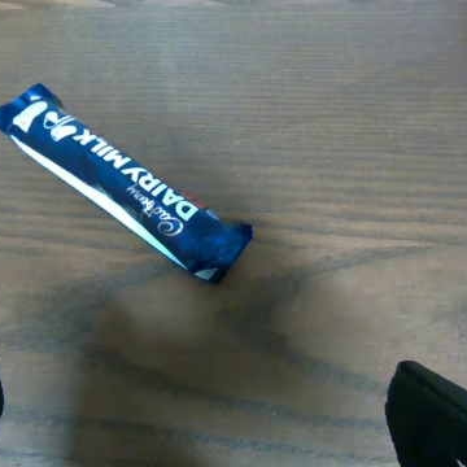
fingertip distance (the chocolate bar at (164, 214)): 107 millimetres.
